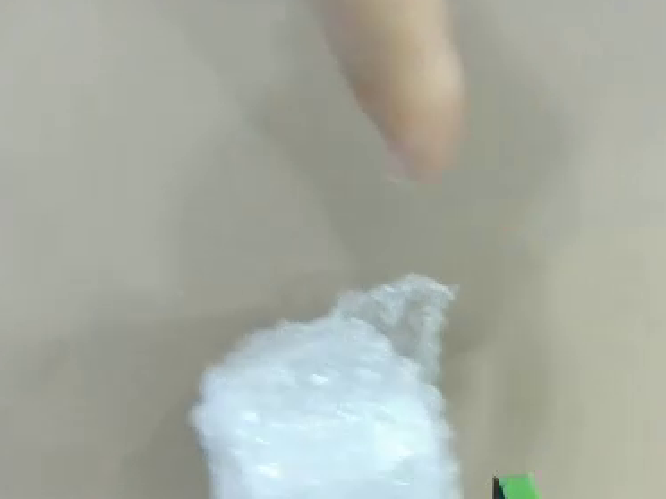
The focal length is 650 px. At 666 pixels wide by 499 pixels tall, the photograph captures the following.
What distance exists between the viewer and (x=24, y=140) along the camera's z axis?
0.655ft

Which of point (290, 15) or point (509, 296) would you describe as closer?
point (290, 15)

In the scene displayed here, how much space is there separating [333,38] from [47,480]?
0.194m

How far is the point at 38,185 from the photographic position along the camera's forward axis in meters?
0.203

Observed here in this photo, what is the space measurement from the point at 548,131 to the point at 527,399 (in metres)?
0.096

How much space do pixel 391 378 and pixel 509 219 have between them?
0.088 m

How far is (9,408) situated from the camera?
219 mm

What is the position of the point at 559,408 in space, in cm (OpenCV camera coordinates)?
(8.6, 5.8, 22.9)

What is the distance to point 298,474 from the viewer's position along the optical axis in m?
0.140

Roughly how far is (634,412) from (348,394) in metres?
0.147

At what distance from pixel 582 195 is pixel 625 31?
2.37 inches

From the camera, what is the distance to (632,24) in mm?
201

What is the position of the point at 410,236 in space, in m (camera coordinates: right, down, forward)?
(0.026, -0.004, 0.213)

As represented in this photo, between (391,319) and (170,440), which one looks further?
(170,440)

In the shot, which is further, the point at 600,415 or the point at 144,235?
the point at 600,415

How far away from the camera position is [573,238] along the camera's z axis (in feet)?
0.707

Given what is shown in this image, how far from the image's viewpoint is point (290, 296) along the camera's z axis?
21.5cm

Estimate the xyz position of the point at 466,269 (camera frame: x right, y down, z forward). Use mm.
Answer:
(45, 6, 217)

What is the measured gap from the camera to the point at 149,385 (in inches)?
8.65

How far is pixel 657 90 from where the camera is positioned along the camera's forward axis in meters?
0.206

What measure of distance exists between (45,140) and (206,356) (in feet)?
0.303
